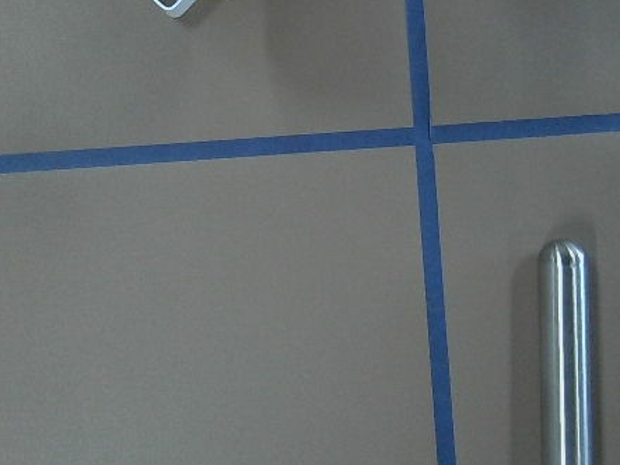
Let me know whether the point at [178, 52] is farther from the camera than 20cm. yes
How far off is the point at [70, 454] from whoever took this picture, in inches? 14.1in
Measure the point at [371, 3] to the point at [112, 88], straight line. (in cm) 14.6cm
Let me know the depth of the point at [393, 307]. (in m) 0.349m
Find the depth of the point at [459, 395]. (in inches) 13.8in
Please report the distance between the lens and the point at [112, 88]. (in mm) 349mm
